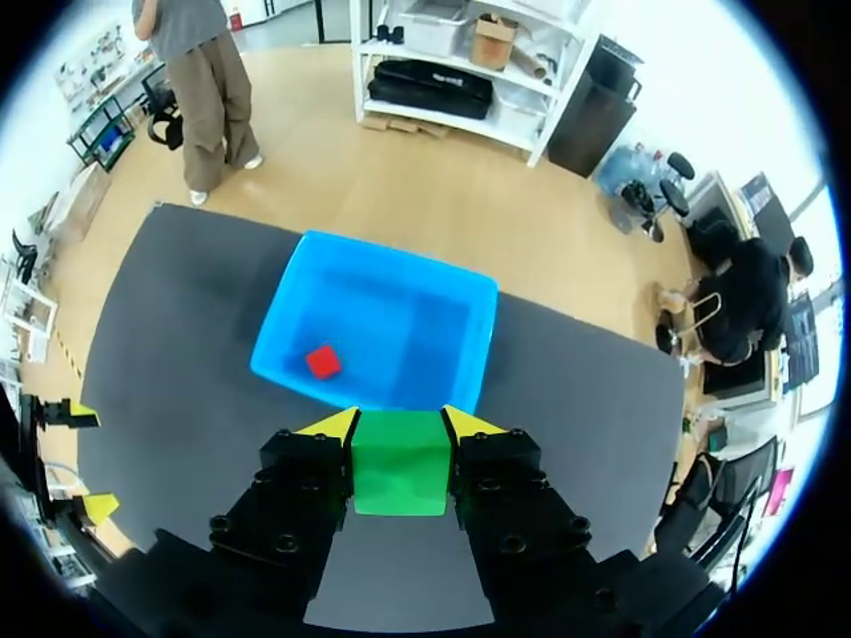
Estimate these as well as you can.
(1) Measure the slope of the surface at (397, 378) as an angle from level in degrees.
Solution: 1
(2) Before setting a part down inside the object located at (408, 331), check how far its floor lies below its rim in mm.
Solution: 70
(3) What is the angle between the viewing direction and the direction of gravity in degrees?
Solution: 18
